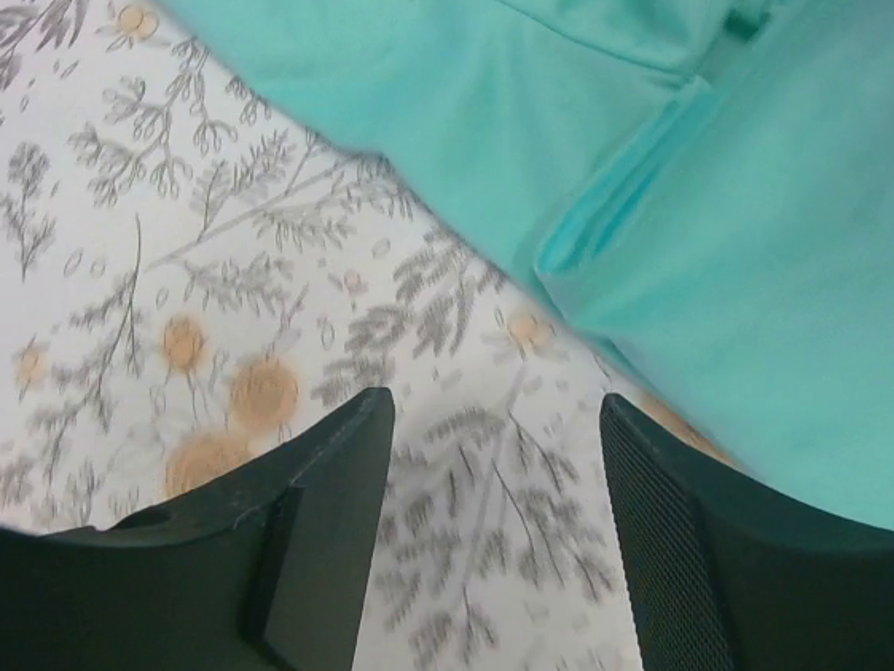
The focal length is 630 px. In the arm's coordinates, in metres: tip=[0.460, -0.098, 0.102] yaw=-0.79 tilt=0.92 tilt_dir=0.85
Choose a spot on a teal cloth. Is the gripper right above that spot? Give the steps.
Teal cloth: pixel (784, 243)
Going straight down, the gripper lands at: (515, 387)
Error right in the picture: about 0.092 m
Error up in the picture: about 0.050 m
Picture right, in the arm's axes = (cos(yaw), sin(yaw)) = (cos(-0.79), sin(-0.79)) = (0.704, -0.710)
Picture up, in the arm's axes = (-sin(yaw), cos(yaw)) = (0.710, 0.704)
Move = error right * picture right + error up * picture up = 0.092 * (0.704, -0.710) + 0.050 * (0.710, 0.704) = (0.100, -0.030) m
Goal = tip + move = (0.460, -0.098) + (0.100, -0.030) = (0.560, -0.128) m
Length of the move = sqrt(0.100^2 + (-0.030)^2) = 0.104 m
Lined up (within 0.02 m)? 0.104 >= 0.02, so no
